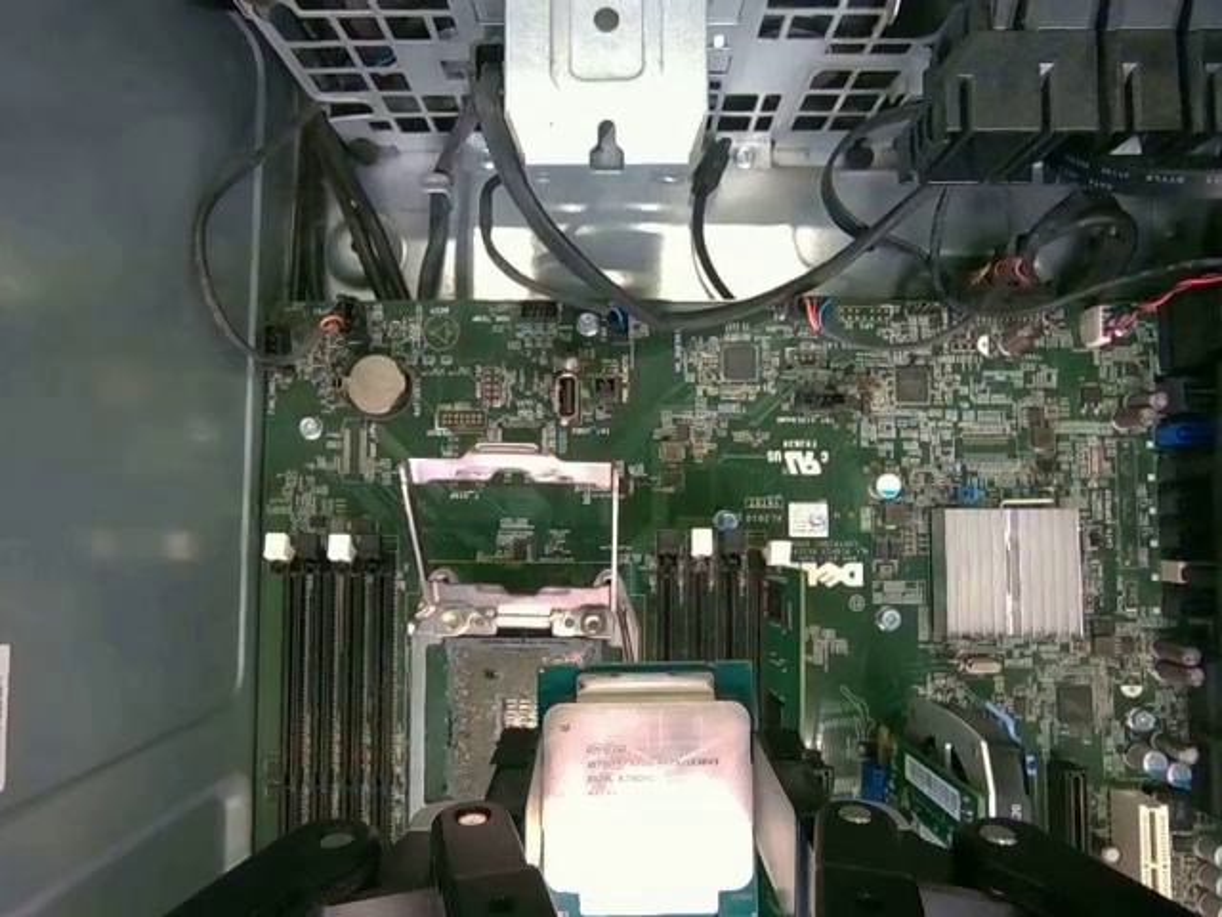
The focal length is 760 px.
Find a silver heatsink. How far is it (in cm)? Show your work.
Location: (1007, 564)
Edge pixels: (935, 574), (1082, 571)
Span in the image = √((1082 - 935)² + (574 - 571)²) = 147 px
Actual span ≈ 4.7 cm
Depth = focal length · actual span / span in the image = 760 · 4.7 / 147 = 24.3 cm
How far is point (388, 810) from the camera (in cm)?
24.8
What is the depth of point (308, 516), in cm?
25.6
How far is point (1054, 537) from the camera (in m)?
0.24
